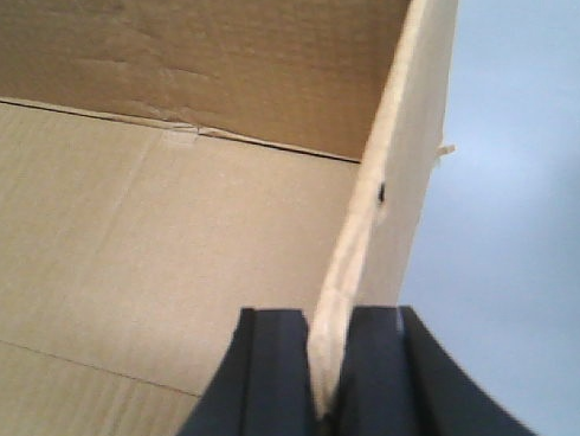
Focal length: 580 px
Distance of the spot at pixel <94, 192> from the lens, in centimeters? 35.3
What distance separates the spot at pixel <52, 134> from the camera, in centimeters? 38.5
Can you tell how far the spot at pixel <13, 64> is from the camera, in centimeters? 39.3
depth of the spot at pixel <359, 70>
Give it in centimeters. 28.0
